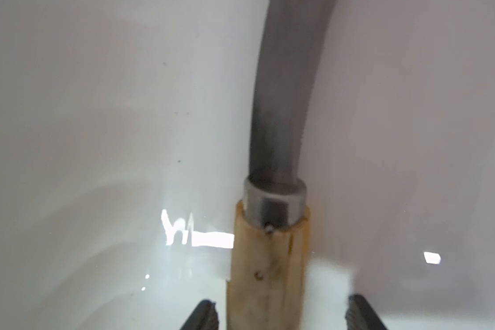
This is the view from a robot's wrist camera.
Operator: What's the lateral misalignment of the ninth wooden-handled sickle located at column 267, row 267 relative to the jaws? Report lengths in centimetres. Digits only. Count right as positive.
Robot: -0.4
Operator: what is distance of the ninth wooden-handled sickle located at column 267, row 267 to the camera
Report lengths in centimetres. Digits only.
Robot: 7.2
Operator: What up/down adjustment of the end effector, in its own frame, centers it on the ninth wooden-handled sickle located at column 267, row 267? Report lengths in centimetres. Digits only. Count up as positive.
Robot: 3.2
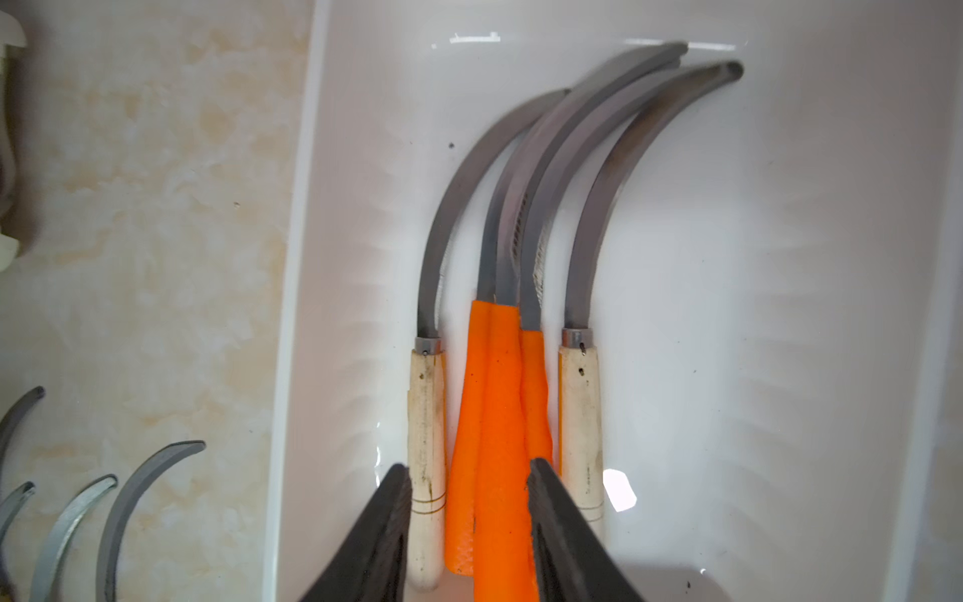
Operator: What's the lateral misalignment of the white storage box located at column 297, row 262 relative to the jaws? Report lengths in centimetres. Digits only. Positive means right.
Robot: -8.2
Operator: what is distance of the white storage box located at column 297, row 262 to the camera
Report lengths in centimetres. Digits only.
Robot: 15.6
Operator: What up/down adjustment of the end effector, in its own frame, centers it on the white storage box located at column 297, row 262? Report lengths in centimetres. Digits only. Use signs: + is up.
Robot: 3.0
